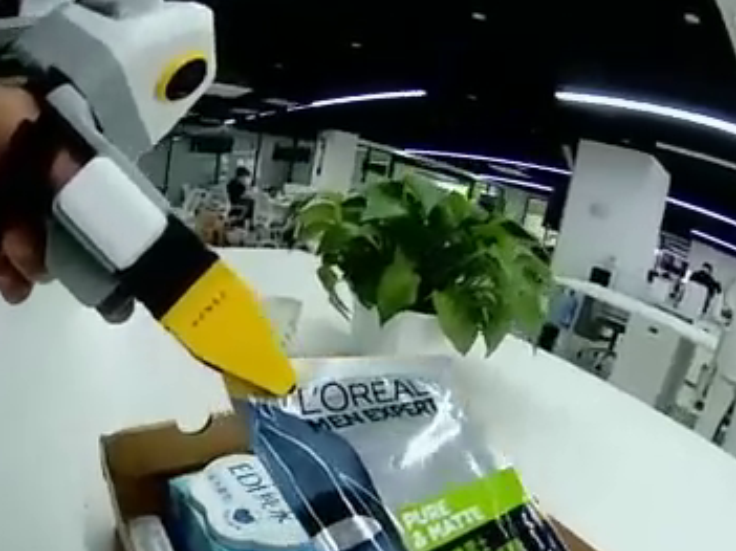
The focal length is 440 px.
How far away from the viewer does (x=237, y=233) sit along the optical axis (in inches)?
231.92

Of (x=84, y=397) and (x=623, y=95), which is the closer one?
(x=84, y=397)

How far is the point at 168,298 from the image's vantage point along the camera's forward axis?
4.74 inches

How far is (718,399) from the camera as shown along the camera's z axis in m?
1.942

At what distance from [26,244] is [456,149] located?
21.374 feet

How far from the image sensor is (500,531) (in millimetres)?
129

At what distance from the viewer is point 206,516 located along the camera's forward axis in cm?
23.8

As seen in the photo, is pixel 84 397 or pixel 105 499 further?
pixel 84 397

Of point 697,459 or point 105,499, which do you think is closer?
point 105,499

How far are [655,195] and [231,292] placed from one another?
5.959m

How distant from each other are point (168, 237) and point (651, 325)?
10.526ft

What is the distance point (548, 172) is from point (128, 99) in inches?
250.00

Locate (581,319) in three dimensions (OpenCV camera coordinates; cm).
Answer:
(202.9, 32.5, 386.5)

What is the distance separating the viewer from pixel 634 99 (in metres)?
3.462

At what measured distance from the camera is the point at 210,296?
0.124 metres

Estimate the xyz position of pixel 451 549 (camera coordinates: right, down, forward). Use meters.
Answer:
(0.030, 0.091, 0.126)

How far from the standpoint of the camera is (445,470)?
0.485 ft

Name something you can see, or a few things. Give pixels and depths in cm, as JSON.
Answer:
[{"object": "box", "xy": [133, 461], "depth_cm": 27.3}, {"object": "pouch", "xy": [422, 510], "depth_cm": 13.3}]
